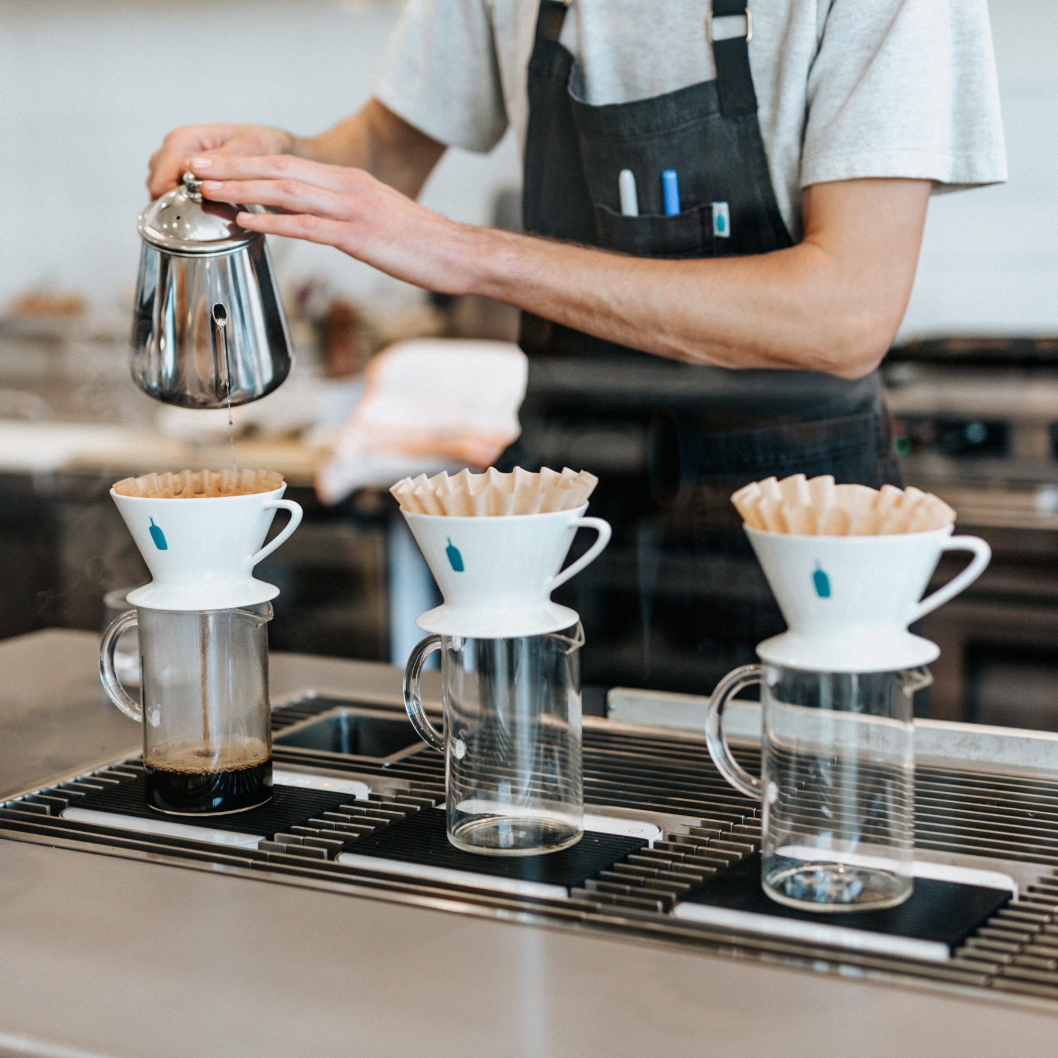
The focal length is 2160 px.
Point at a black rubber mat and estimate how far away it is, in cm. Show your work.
Pixel: (904, 920)
Endpoints: (682, 897), (993, 913)
Size in the image = √((993 − 682)² + (913 − 897)²) = 311 px
True size ≈ 17.0 cm
Distance = focal length × true size ÷ size in the image = 2160 × 17.0 ÷ 311 = 118.1 cm
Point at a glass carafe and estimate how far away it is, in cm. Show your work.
Pixel: (829, 783)
Endpoints: (807, 673), (854, 910)
Size in the image = √((854 − 807)² + (910 − 673)²) = 242 px
True size ≈ 13.3 cm
Distance = focal length × true size ÷ size in the image = 2160 × 13.3 ÷ 242 = 118.7 cm
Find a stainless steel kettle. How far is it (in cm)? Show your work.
Pixel: (206, 306)
Endpoints: (184, 174), (222, 405)
Size in the image = √((222 − 184)² + (405 − 174)²) = 234 px
True size ≈ 17.6 cm
Distance = focal length × true size ÷ size in the image = 2160 × 17.6 ÷ 234 = 162.5 cm
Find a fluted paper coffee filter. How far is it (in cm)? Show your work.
Pixel: (839, 508)
Endpoints: (731, 502), (953, 514)
Size in the image = √((953 − 731)² + (514 − 502)²) = 222 px
True size ≈ 12.1 cm
Distance = focal length × true size ÷ size in the image = 2160 × 12.1 ÷ 222 = 117.7 cm
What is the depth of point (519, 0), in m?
2.048
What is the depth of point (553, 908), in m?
1.200
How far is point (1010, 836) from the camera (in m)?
1.296
